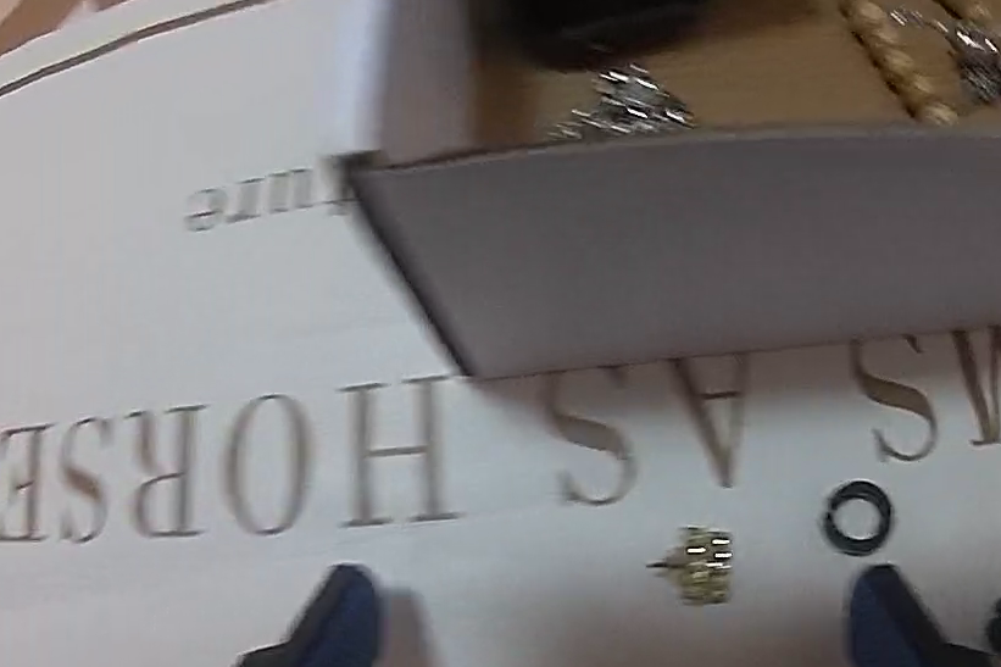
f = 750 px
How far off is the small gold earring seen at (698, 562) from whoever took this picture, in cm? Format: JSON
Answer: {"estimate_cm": 12.9}
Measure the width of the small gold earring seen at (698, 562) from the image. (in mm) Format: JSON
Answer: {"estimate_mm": 14}
